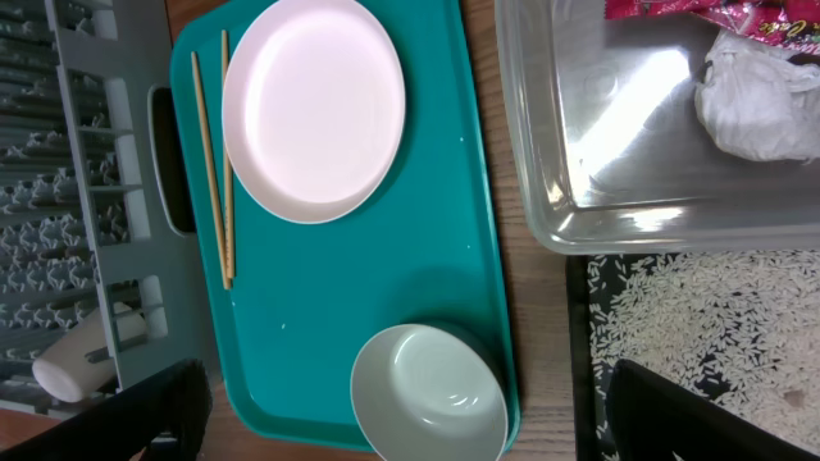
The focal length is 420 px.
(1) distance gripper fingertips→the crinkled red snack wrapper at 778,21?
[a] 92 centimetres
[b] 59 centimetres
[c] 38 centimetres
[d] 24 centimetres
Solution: d
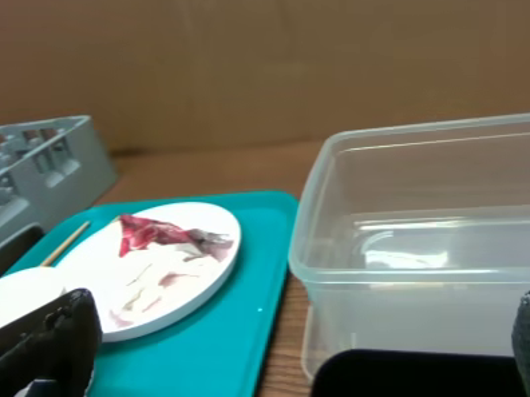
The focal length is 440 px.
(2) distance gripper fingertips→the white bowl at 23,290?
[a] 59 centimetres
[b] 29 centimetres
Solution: b
